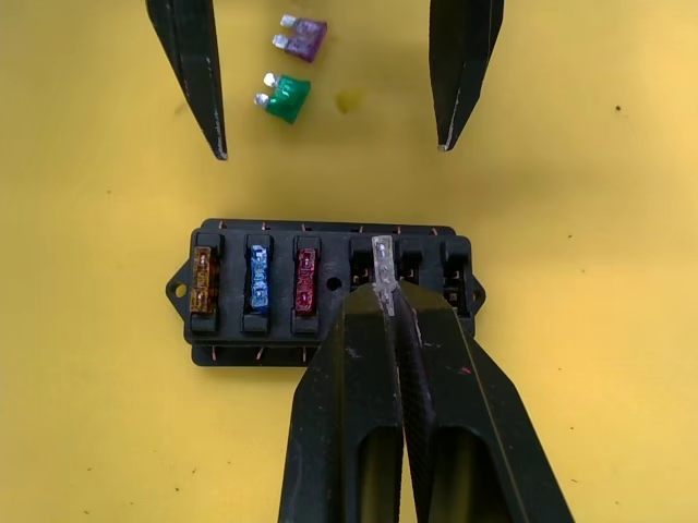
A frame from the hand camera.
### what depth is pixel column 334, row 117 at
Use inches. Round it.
approximately 7 inches

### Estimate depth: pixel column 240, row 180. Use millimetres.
approximately 160 millimetres

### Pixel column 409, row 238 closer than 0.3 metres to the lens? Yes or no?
yes

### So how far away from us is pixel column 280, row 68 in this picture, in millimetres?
approximately 173 millimetres

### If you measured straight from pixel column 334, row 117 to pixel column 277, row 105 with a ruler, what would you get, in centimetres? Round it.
approximately 2 centimetres

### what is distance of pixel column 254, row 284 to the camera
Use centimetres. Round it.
approximately 12 centimetres

